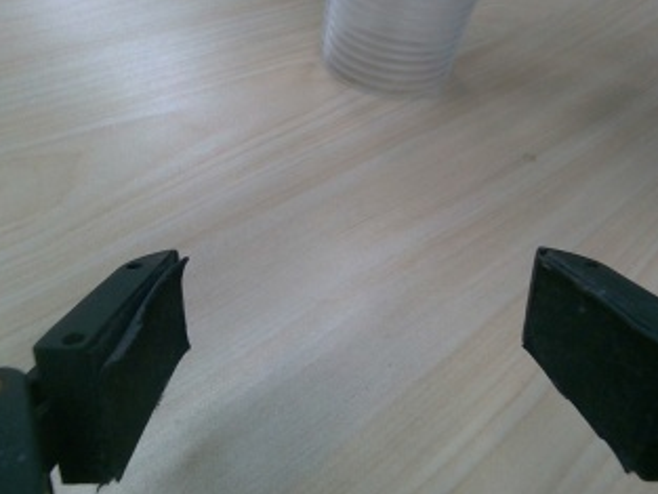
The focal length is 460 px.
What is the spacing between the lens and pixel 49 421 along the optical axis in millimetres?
63

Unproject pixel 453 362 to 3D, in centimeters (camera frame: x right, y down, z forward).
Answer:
(4.0, 3.8, 15.0)

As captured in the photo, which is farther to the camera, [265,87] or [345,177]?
[265,87]

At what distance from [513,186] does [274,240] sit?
0.111 metres

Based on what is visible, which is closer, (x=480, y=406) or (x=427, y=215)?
(x=480, y=406)

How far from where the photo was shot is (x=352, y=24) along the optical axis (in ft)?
0.682

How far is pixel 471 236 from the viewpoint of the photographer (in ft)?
0.602

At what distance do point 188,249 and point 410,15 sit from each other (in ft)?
0.457

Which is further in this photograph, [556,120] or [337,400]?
[556,120]

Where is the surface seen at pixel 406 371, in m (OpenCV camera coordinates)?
(0.024, 0.039, 0.145)

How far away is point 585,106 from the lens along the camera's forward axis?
251 millimetres

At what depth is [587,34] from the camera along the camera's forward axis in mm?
303

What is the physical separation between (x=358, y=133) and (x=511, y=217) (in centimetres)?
7.6

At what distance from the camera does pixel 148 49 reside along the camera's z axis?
225mm

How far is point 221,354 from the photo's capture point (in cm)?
14.0

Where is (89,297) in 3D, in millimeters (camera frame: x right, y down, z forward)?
(-40, 8, 75)

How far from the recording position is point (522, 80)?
0.258 meters

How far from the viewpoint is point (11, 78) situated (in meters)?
0.198

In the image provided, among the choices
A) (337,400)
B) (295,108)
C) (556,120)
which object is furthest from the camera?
(556,120)

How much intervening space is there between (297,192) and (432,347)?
7.9cm

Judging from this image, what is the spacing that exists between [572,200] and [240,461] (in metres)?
0.173

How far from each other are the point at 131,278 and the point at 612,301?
0.081 meters

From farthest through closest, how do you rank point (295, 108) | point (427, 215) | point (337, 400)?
point (295, 108)
point (427, 215)
point (337, 400)
